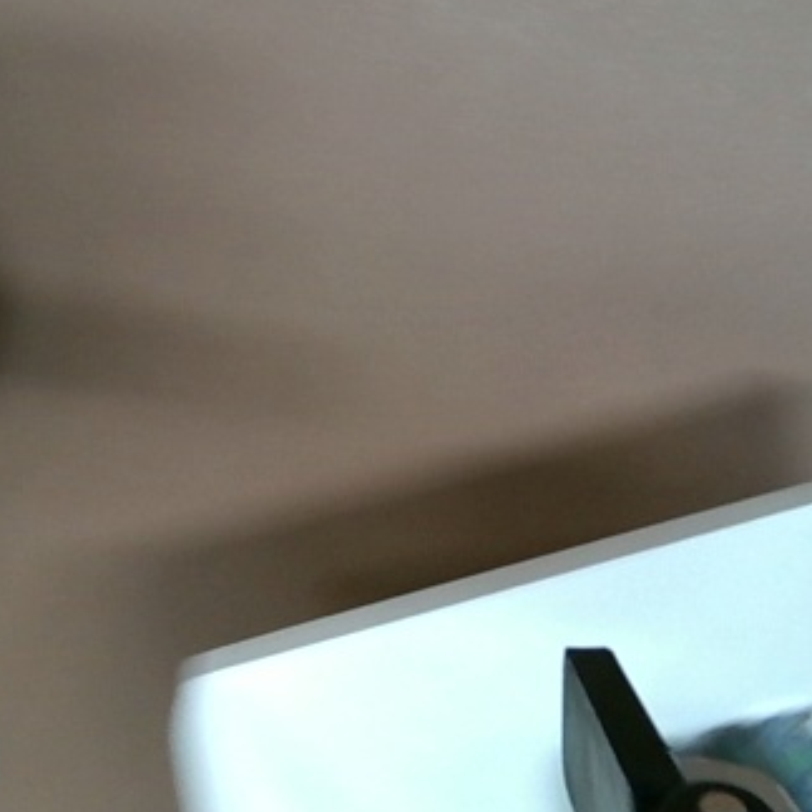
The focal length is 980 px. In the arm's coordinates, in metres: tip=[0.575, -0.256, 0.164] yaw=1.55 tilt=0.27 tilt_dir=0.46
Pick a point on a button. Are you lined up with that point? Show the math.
Button: at (800, 768)
Spot straight below the gripper: (244, 331)
Error right in the image ≈ 0.165 m
Error up in the image ≈ -0.126 m
Image right, in the arm's axes = (cos(yaw), sin(yaw)) = (cos(1.55), sin(1.55)) = (0.021, 1.000)
Image up, in the arm's axes = (-sin(yaw), cos(yaw)) = (-1.000, 0.021)
Move = error right × image right + error up × image up = 0.165 × (0.021, 1.000) + (-0.126) × (-1.000, 0.021) = (0.129, 0.162) m
Goal = tip + move = (0.575, -0.256) + (0.129, 0.162) = (0.704, -0.094) m
Distance to move = √(0.129² + 0.162²) = 0.207 m
Lined up (within 0.02 m)? 0.207 ≥ 0.02, so no
